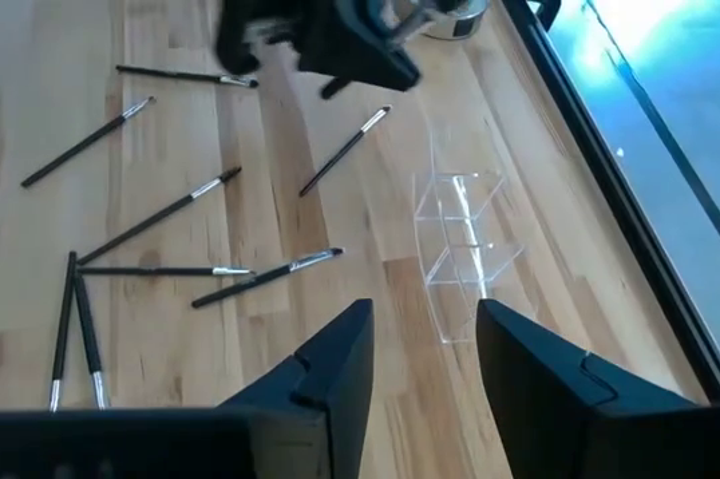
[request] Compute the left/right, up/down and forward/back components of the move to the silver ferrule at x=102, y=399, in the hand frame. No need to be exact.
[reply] The move is 22cm left, 16cm down and 15cm forward.
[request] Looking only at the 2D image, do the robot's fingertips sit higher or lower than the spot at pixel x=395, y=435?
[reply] In the 2D image, the robot's fingertips appear higher than the spot at pixel x=395, y=435.
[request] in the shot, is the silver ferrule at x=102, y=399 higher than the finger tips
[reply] No.
